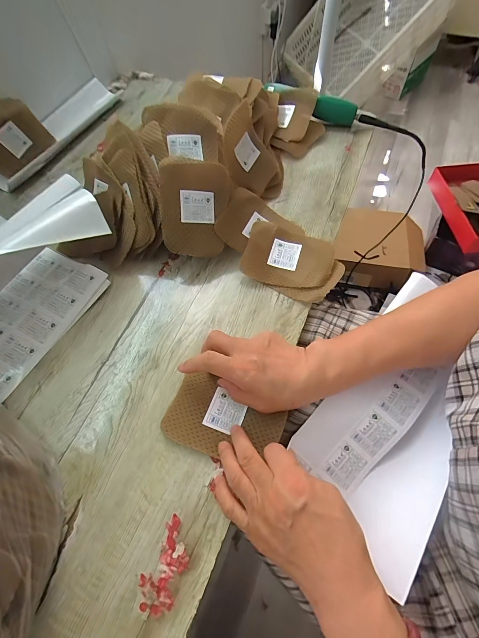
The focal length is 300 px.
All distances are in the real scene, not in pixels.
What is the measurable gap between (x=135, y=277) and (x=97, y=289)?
0.053 metres

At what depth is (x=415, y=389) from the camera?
33.8cm

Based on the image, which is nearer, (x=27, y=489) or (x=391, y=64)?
(x=27, y=489)

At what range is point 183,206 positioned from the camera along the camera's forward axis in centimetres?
40.2

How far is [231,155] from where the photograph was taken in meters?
0.463

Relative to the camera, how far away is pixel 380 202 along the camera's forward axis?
1.327m

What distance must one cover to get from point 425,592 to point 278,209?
1.616 feet

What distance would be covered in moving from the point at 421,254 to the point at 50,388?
1.140 metres

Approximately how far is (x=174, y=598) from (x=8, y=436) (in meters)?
0.217

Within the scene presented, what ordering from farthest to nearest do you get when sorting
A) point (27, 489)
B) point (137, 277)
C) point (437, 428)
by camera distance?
point (137, 277) → point (437, 428) → point (27, 489)

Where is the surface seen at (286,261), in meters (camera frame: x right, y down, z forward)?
(0.066, -0.082, 0.433)

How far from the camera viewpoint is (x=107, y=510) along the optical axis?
11.89 inches

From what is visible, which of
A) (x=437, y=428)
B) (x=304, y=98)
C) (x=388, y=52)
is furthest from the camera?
(x=388, y=52)

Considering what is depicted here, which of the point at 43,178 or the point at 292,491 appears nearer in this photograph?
the point at 292,491

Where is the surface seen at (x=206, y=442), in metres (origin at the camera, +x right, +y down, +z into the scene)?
(-0.034, 0.131, 0.321)

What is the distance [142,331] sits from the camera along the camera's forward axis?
0.399m

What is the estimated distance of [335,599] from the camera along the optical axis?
216 millimetres

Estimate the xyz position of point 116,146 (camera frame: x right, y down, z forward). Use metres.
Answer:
(-0.166, -0.232, 0.409)

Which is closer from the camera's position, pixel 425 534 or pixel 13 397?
pixel 425 534

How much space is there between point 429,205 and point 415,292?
1058 millimetres

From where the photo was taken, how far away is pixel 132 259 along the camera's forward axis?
45.2 centimetres

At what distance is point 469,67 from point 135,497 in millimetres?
2484

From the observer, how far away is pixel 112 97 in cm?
68.1
